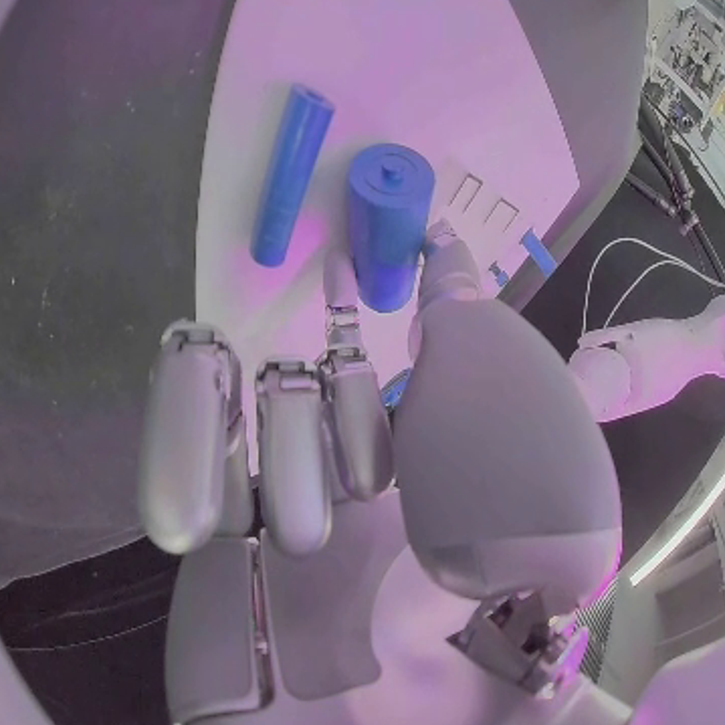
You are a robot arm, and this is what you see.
**How far into the scene is the long blue peg at (289, 174), counting from the camera?**
72 millimetres

**Please estimate the real-world length of the long blue peg at (289, 174), taking its longest visible dimension.**
48 millimetres

